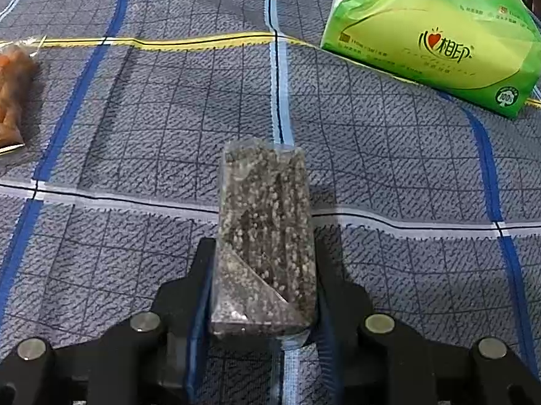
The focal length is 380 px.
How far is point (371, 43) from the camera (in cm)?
19.8
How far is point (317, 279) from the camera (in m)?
0.098
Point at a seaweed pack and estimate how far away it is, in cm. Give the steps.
Pixel: (266, 218)
Edges: (216, 237), (313, 242)
Size in pixels = √((313 − 216)² + (242 − 237)²) = 97 px
Actual size ≈ 2.7 cm
Distance from the camera = focal length × actual size / size in pixels = 380 × 2.7 / 97 = 10.6 cm
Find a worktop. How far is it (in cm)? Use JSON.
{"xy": [389, 157], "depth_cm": 17.0}
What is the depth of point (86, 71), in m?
0.186
